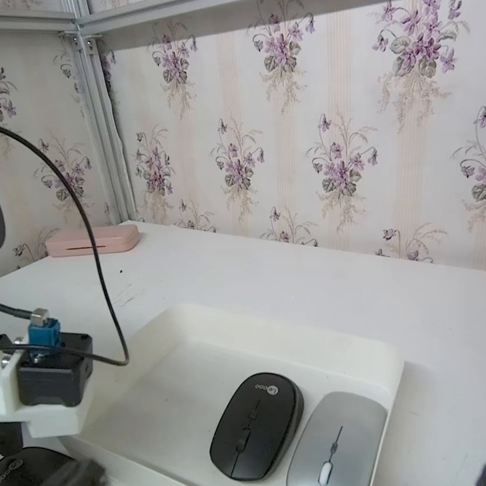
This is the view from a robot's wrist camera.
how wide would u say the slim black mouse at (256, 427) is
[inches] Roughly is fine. 2 inches
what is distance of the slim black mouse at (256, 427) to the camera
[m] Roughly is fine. 0.31 meters
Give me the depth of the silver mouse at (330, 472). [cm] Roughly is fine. 27 centimeters
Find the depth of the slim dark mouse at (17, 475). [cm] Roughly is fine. 30 centimeters
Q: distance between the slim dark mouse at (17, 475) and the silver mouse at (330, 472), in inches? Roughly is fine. 9 inches
